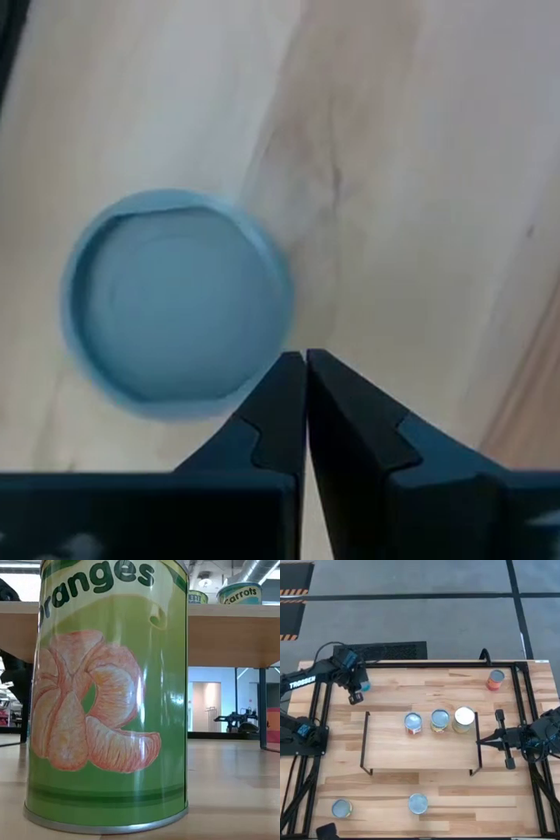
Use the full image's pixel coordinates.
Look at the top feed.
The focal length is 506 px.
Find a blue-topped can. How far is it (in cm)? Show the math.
Pixel: (176, 304)
Edges: (61, 303), (293, 303)
Size in pixels = 293 - 61 = 232 px
Physical size ≈ 7.1 cm
Depth = focal length × physical size / size in pixels = 506 × 7.1 / 232 = 15.5 cm
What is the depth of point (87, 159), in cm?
18.1
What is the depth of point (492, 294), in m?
0.158
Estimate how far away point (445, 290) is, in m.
0.160
